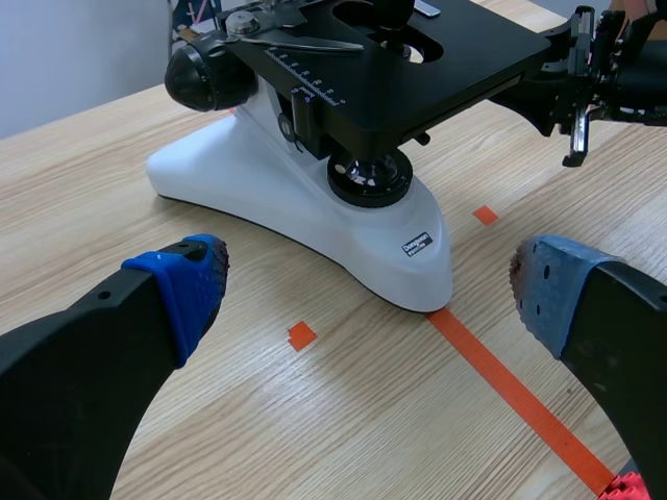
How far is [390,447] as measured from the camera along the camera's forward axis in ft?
0.913

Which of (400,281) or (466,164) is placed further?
(466,164)

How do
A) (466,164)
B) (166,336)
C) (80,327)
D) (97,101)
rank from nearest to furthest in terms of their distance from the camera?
1. (80,327)
2. (166,336)
3. (466,164)
4. (97,101)

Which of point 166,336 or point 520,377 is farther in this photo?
point 520,377

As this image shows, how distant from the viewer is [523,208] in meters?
0.407

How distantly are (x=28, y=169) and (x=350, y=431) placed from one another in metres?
0.423

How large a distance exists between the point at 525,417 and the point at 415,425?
0.081 m

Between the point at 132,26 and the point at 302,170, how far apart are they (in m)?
1.164

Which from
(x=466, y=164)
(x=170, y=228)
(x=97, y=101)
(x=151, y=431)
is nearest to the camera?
(x=151, y=431)

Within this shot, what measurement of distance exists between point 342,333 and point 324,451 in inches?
3.45

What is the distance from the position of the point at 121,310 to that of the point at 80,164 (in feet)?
1.436

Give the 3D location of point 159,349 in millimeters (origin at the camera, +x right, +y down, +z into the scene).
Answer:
(-40, 21, 93)

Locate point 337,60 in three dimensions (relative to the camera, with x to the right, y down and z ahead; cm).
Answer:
(0.0, -11.3, 23.4)

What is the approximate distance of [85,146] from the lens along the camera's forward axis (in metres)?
0.451

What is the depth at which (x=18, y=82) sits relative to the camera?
3.360 ft

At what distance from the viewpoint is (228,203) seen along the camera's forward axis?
368 millimetres

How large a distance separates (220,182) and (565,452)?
340 millimetres

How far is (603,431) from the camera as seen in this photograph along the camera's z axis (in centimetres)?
28.6

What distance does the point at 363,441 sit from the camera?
0.280 meters

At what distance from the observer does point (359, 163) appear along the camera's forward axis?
305mm

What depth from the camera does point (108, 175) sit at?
1.396ft

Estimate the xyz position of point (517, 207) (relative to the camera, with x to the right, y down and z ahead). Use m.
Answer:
(0.180, -0.050, 0.408)

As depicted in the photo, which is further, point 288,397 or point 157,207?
point 157,207
